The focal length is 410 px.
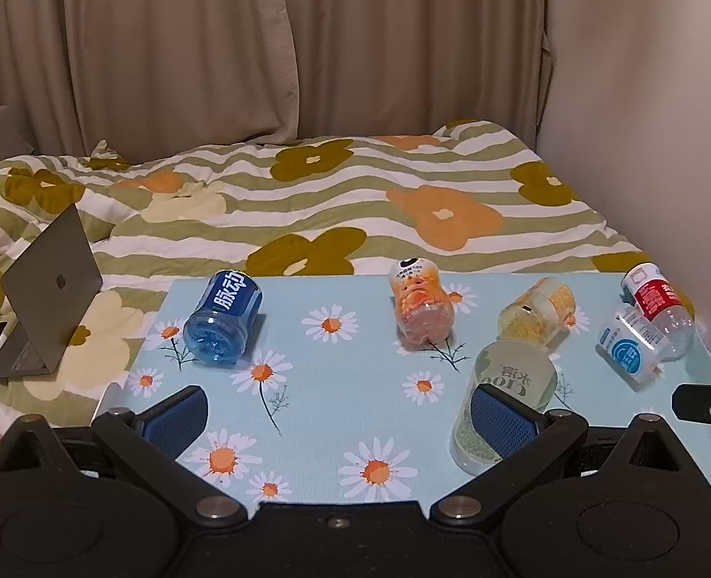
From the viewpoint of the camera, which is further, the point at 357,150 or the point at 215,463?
the point at 357,150

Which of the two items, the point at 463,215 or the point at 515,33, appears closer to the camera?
the point at 463,215

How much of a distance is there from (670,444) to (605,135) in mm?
1311

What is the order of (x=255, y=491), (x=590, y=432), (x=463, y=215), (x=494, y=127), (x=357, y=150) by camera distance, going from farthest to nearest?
1. (x=494, y=127)
2. (x=357, y=150)
3. (x=463, y=215)
4. (x=255, y=491)
5. (x=590, y=432)

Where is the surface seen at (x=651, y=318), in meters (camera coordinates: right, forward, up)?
(0.357, 0.398, -0.033)

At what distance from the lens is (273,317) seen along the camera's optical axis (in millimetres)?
462

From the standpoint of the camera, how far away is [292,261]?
0.848 metres

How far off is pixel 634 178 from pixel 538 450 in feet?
4.005

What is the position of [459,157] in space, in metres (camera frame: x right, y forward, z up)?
(0.339, 1.262, 0.429)

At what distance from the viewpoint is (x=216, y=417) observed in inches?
14.01

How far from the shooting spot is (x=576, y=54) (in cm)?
107.3

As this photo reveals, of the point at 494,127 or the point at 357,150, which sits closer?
the point at 357,150

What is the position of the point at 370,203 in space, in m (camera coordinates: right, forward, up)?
(0.036, 0.944, 0.198)

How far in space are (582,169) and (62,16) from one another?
198.6 centimetres

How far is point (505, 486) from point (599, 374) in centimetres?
40.5

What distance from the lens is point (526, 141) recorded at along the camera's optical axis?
145.9 centimetres

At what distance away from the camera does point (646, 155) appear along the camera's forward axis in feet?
2.904

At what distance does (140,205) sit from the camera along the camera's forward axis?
0.981 meters

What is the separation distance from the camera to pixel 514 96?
4.640ft

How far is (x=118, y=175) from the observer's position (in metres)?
1.238

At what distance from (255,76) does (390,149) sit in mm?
542

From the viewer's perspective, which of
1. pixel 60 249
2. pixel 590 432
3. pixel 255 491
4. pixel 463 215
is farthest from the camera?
pixel 463 215

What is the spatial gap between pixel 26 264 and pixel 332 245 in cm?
60.5
